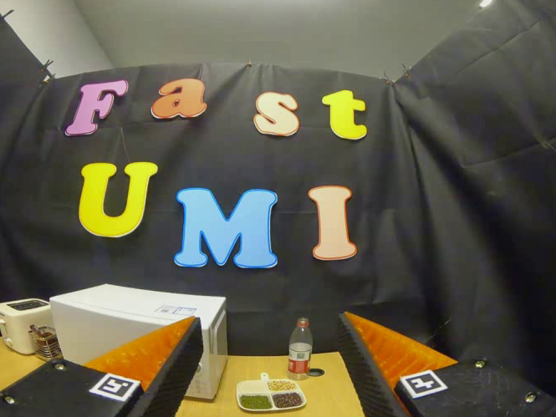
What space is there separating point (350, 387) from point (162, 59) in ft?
10.864

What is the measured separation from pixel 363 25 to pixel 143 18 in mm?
2026

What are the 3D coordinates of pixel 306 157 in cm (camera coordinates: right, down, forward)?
(10.8, -21.7, 98.8)

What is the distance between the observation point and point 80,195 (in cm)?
81.8

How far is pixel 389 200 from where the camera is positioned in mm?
971

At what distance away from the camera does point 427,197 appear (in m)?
0.891

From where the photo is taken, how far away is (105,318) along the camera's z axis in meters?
0.452

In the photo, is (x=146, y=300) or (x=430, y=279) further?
(x=430, y=279)

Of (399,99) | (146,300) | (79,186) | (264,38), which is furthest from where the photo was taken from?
(264,38)

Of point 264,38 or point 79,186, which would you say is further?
point 264,38

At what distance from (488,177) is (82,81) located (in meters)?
1.754

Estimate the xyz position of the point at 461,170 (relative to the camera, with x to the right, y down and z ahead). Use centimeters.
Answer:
(63.5, -14.5, 76.0)

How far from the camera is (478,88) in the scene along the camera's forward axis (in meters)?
0.671

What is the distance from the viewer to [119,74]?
3.129 feet

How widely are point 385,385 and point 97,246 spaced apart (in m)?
0.999

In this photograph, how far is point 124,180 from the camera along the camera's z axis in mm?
862

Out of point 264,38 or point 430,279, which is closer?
point 430,279

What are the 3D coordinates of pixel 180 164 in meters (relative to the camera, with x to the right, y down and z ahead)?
(-0.352, -0.182, 0.910)

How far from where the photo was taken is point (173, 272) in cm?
82.3

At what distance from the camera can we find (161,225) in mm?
852

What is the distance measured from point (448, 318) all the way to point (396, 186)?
1.958 ft

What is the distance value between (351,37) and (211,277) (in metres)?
2.460

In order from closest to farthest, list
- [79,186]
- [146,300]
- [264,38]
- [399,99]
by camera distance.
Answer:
[146,300] → [79,186] → [399,99] → [264,38]
